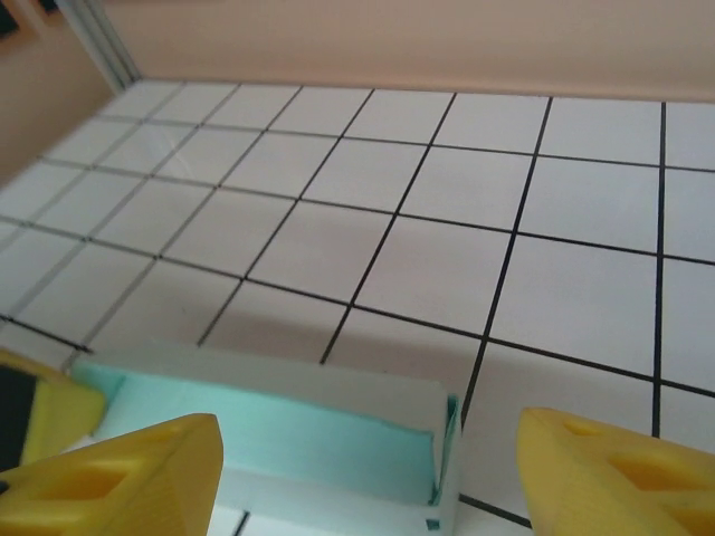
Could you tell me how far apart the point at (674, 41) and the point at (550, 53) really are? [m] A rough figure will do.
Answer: The distance is about 0.11 metres.
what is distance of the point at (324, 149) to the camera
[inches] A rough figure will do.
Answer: 18 inches.
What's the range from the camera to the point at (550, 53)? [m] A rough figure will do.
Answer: It's 0.45 metres away.
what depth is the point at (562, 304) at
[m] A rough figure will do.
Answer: Estimated at 0.30 metres.
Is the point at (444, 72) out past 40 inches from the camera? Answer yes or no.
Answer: No
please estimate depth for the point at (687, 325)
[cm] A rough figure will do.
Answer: 27 centimetres or so.
